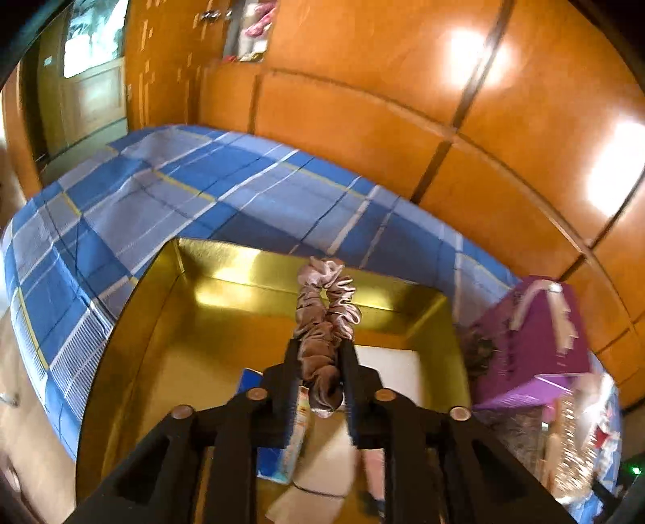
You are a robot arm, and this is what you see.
**Estimate how far the blue booklet at x=274, y=456 lies from the brownish-pink satin scrunchie at x=323, y=315 in the physical scene.**
10.2 centimetres

**So is the blue booklet at x=274, y=456 further from the camera than 20 centimetres, would you say? Yes or no?**
No

**What's the camera's distance to point x=400, y=219?**
37.1 centimetres

